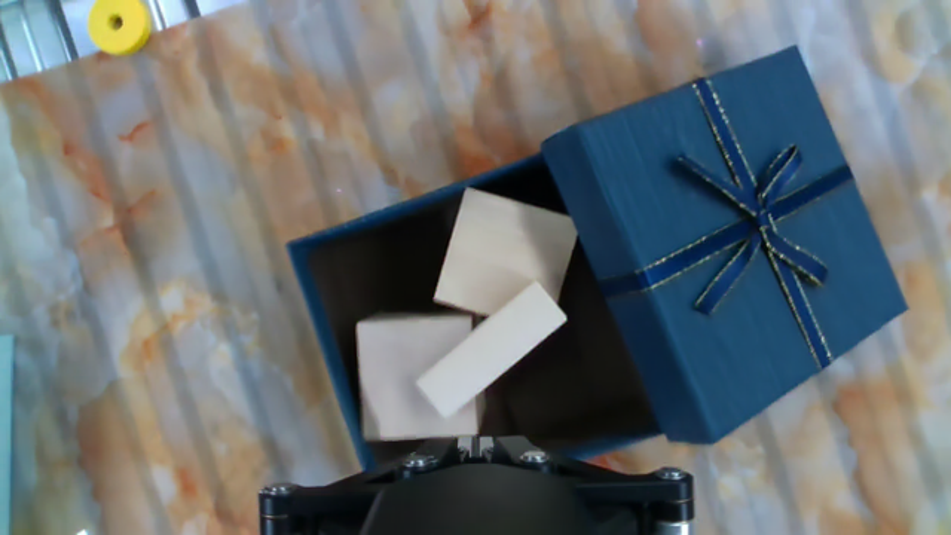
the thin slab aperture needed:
2.4 centimeters
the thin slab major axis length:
7.6 centimeters
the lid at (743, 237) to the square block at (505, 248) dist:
11.2 centimeters
